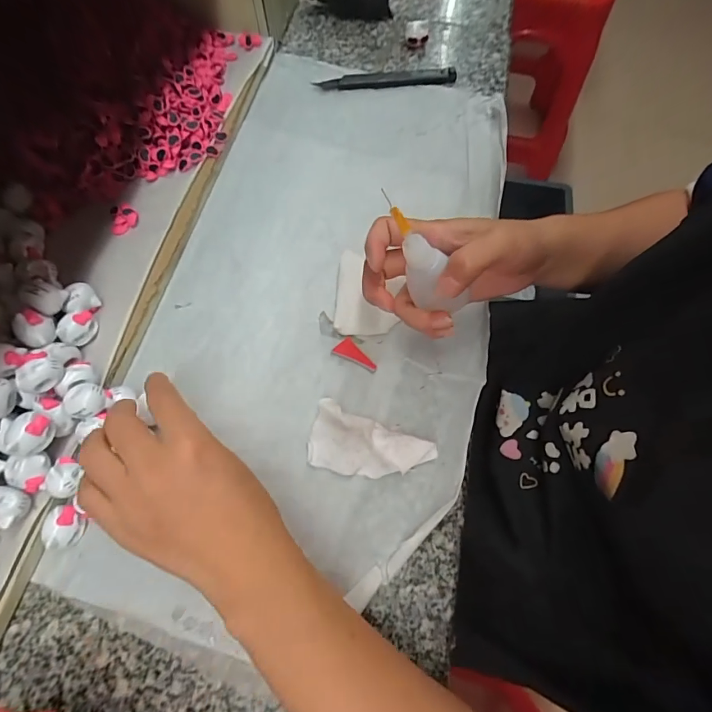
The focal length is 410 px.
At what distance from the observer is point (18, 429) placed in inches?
9.35

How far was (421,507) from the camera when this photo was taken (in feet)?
0.89

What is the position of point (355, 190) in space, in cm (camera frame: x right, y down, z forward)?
(-0.1, -15.2, 37.6)

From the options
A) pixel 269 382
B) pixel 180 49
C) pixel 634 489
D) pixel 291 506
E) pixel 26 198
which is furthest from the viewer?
pixel 180 49

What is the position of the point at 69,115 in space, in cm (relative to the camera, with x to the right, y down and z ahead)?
(-23.5, -19.7, 33.6)

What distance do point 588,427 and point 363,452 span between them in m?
0.15

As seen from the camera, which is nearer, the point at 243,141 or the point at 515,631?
the point at 515,631

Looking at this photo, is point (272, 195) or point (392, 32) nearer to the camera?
point (272, 195)

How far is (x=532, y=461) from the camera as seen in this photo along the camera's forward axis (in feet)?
1.12

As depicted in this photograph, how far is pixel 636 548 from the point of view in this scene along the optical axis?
0.26m

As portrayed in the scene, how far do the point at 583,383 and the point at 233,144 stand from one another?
1.179ft

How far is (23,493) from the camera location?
0.25 m

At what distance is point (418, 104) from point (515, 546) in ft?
1.39

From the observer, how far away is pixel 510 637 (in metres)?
0.32

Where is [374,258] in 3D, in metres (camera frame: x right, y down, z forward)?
(0.012, -0.060, 0.252)

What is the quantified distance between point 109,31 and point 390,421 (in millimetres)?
413

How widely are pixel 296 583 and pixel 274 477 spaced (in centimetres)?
8.9

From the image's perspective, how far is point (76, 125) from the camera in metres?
0.33

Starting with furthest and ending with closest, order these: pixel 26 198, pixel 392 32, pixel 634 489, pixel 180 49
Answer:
pixel 392 32 > pixel 180 49 > pixel 26 198 > pixel 634 489

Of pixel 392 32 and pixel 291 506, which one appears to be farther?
pixel 392 32

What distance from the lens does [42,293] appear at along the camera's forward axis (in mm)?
275

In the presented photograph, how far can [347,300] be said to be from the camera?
31.4 centimetres

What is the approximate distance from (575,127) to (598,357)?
5.274 feet
